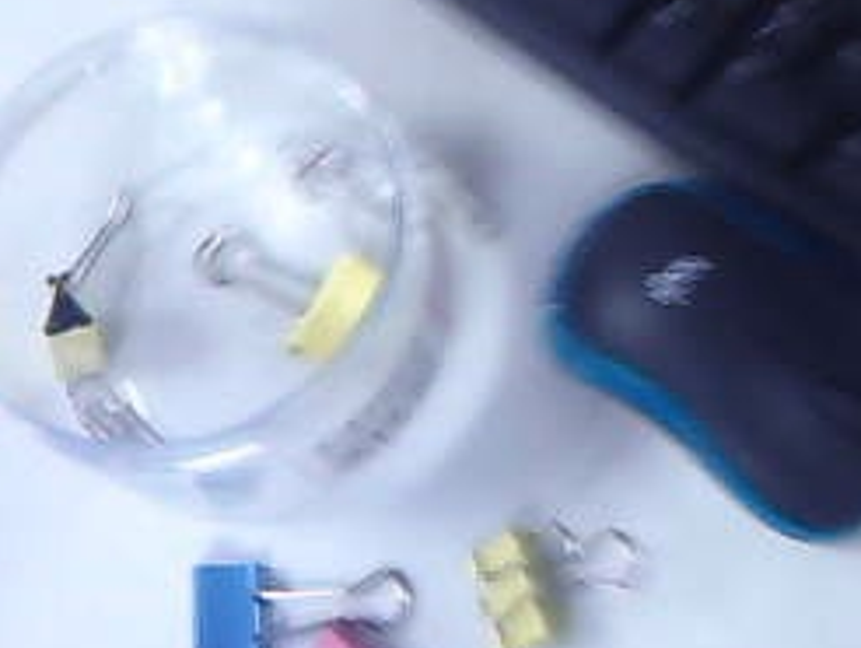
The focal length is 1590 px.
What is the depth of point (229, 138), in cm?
40.9
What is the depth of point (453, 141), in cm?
40.6
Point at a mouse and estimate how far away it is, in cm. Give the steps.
Pixel: (701, 306)
Opposite edges: (675, 439), (829, 244)
Size in the image = √((829 − 675)² + (439 − 244)²) = 248 px
True size ≈ 5.6 cm
Depth = focal length × true size ÷ size in the image = 1590 × 5.6 ÷ 248 = 35.9 cm
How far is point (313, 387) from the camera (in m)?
0.39
